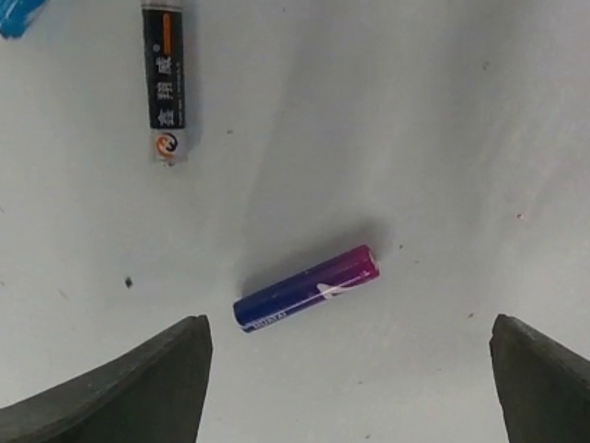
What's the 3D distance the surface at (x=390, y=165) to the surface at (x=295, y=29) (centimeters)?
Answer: 4.4 cm
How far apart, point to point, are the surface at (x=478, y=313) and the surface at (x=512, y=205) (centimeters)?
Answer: 3.5 cm
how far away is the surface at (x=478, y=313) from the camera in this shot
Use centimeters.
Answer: 16.7 cm
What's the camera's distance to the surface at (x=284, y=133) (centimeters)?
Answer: 15.8 cm
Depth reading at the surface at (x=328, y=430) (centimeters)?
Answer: 18.3 cm
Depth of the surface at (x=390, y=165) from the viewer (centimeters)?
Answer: 15.8 cm
